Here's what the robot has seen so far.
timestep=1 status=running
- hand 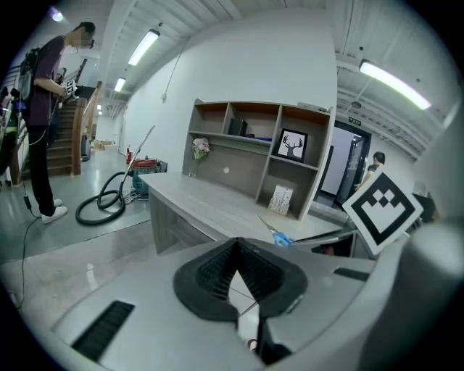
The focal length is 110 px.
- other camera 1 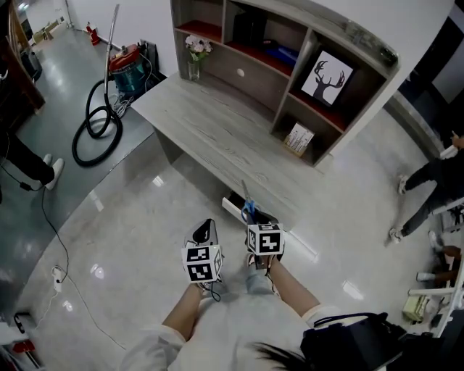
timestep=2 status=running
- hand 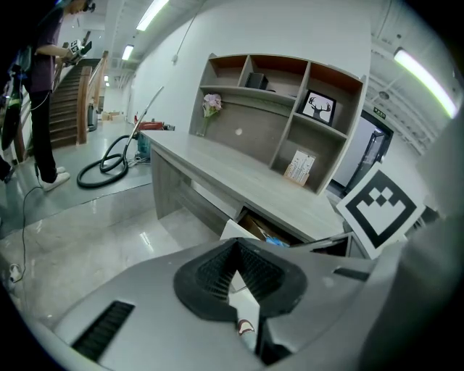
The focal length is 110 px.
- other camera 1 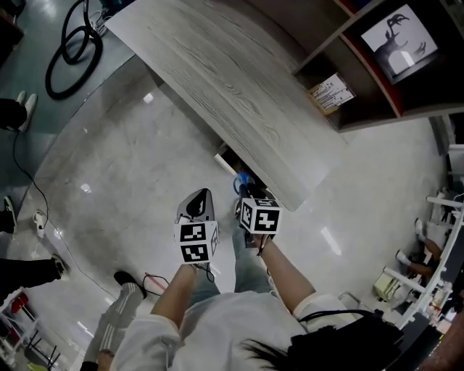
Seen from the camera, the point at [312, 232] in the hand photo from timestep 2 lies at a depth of 7.6 inches.
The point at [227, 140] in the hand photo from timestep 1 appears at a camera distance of 29.3 inches.
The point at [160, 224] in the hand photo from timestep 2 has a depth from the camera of 31.8 inches.
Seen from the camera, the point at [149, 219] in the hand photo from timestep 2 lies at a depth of 31.4 inches.
